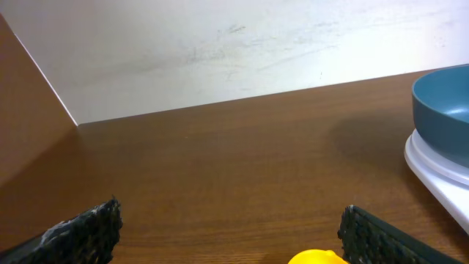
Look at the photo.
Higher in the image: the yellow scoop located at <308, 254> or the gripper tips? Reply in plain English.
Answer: The gripper tips are higher in the image.
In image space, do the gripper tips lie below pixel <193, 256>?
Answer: No.
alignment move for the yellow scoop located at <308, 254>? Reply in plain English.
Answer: 2.6 inches right and 4.6 inches down in the gripper's frame.
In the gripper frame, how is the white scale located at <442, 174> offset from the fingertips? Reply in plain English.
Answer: Using the gripper's own axes, the move from the fingertips to the white scale located at <442, 174> is 9.1 inches right, 3.4 inches down and 5.7 inches forward.
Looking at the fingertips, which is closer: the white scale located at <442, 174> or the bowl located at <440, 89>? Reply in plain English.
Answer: The white scale is the nearer one.
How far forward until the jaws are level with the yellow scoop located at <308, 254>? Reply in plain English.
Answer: About 2.7 inches, forward only.
